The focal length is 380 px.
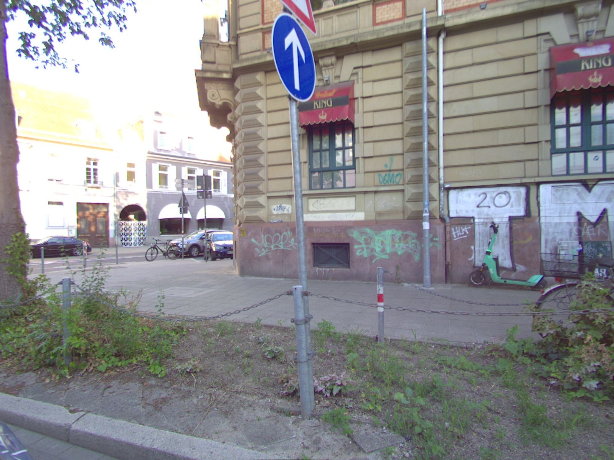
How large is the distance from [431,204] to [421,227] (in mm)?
509

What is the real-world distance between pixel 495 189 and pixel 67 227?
1229 inches

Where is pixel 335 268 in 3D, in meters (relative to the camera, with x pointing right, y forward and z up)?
(0.64, 8.63, -0.84)

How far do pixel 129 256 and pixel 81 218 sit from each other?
781 cm

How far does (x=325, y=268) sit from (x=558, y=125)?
17.0ft

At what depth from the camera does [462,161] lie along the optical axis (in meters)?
7.73

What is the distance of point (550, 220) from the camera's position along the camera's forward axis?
7.12m

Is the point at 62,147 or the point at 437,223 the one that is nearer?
the point at 437,223

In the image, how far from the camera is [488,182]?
752 cm

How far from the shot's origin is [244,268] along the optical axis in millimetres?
9272

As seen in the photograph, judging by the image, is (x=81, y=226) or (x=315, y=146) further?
(x=81, y=226)

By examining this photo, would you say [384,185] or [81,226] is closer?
[384,185]

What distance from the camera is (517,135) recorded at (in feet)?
24.2

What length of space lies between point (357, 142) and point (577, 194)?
4.16 meters

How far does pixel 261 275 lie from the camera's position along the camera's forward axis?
29.8ft

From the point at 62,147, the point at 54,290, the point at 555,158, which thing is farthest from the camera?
the point at 62,147

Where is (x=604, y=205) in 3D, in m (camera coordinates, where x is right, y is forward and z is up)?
(5.16, 6.85, 0.41)

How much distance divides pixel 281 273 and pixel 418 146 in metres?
4.04

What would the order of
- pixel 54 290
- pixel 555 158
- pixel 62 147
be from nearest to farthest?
pixel 555 158, pixel 54 290, pixel 62 147

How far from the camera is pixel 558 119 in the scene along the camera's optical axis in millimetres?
7249

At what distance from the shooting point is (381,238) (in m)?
8.08

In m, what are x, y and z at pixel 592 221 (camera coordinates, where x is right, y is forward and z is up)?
(4.98, 6.90, 0.15)

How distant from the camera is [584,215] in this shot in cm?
694
